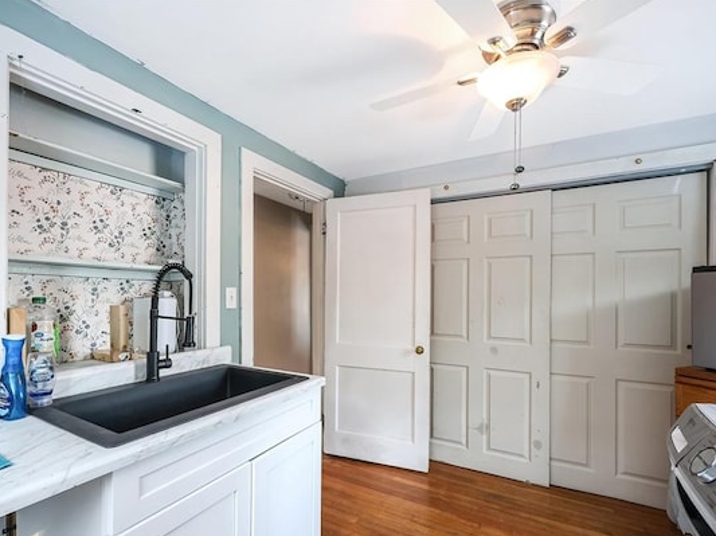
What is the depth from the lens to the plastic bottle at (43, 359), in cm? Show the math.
Opposite edges: (41, 296), (41, 406)
Physical span across the line of sight: about 37.2 cm
Span in the image = 406 - 296 = 110 px
Focal length: about 350 px
Distance = focal length * physical span / span in the image = 350 * 37.2 / 110 = 118.4 cm
